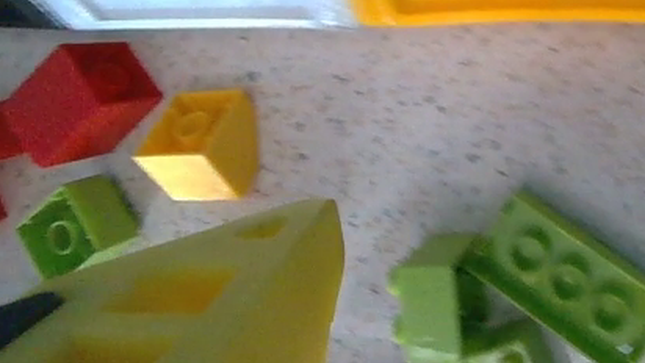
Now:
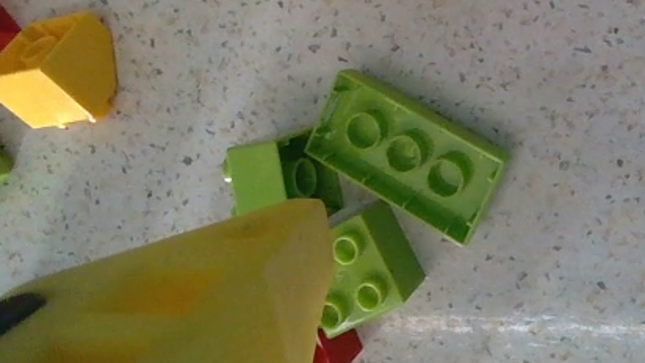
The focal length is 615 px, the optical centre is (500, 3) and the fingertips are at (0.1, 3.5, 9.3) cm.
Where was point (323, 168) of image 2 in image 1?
[475, 280]
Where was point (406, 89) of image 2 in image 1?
[568, 214]
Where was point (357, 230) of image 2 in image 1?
[519, 356]
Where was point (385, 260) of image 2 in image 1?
out of view
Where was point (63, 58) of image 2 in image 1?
[221, 142]
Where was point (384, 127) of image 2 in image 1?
[548, 252]
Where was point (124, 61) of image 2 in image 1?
[267, 141]
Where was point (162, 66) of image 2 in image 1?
[307, 151]
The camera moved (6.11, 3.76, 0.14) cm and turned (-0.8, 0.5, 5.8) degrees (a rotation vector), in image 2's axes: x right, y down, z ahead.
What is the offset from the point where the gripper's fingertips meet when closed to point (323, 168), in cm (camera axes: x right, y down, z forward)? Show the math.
In image 1: (475, 280)
Lens distortion: small
Without the rotation = (475, 280) rotated by (0.8, -0.5, -5.8) degrees = (497, 271)
Parallax in x = 497 − 323 = 174 px
Pixels from centre = 497 − 500 = -3 px
Depth = (focal length × move right − pixels from centre × move ahead) / parallax = (615 × 6.11 − (-3) × 0.14) / 174 = (3757.65 − (-0.42)) / 174 = 3758.07 / 174 = 21.6 cm
Right of the camera = (x − centre x) × depth / focal length = (323 − 500) × 21.6 / 615 = -6.2 cm
Down from the camera = (y − centre y) × depth / focal length = (168 − 3) × 21.6 / 615 = 5.8 cm
From the fingertips = (right, down, depth) − fingertips = (-6.2, 5.8, 21.6) − (0.1, 3.5, 9.3) = (-6.3, 2.3, 12.3) cm
Would closing now pinch that exact spot? no
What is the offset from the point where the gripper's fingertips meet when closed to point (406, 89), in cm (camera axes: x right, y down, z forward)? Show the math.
In image 1: (568, 214)
Lens distortion: small
Without the rotation = (568, 214) rotated by (0.8, -0.5, -5.8) degrees = (583, 197)
Parallax in x = 583 − 406 = 177 px
Pixels from centre = 583 − 500 = 83 px
Depth = (focal length × move right − pixels from centre × move ahead) / parallax = (615 × 6.11 − 83 × 0.14) / 177 = (3757.65 − 11.62) / 177 = 3746.03 / 177 = 21.2 cm
Right of the camera = (x − centre x) × depth / focal length = (406 − 500) × 21.2 / 615 = -3.2 cm
Down from the camera = (y − centre y) × depth / focal length = (89 − 3) × 21.2 / 615 = 3.0 cm
From the fingertips = (right, down, depth) − fingertips = (-3.2, 3.0, 21.2) − (0.1, 3.5, 9.3) = (-3.3, -0.5, 11.9) cm
Would closing now pinch that exact spot? no
